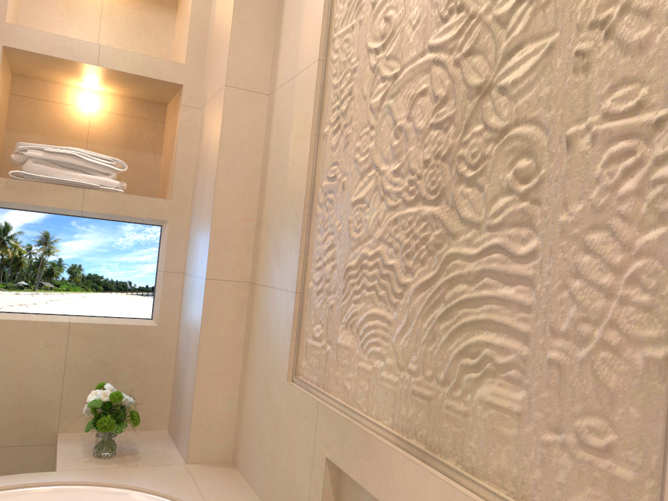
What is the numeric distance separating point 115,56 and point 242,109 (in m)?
0.57

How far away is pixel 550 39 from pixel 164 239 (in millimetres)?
1683

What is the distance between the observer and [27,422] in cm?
200

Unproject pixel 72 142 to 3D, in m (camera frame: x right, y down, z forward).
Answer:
(-1.08, -0.45, 2.39)

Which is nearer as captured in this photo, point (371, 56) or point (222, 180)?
point (371, 56)

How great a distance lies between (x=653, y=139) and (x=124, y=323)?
6.24ft

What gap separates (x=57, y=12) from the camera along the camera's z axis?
93.0 inches

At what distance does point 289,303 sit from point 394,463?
0.64 m

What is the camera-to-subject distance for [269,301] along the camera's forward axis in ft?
5.73

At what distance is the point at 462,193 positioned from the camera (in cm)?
99

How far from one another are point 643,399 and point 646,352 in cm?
5

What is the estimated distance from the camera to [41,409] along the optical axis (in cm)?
202

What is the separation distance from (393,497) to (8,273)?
1593 millimetres

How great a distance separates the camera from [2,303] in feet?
6.51

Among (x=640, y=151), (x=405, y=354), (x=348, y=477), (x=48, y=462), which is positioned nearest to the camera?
(x=640, y=151)

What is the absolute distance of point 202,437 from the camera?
1889 mm

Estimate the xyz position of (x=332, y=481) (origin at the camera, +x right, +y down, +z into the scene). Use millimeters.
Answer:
(-4, 523, 1307)

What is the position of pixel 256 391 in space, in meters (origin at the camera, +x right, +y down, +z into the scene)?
(-0.24, 0.43, 1.78)

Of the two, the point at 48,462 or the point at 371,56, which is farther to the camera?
the point at 48,462

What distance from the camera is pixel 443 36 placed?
1.09 meters

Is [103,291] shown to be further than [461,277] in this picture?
Yes

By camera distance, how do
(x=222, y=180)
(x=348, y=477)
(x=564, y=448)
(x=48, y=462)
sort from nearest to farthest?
(x=564, y=448) → (x=348, y=477) → (x=222, y=180) → (x=48, y=462)

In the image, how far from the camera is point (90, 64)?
2.08 metres
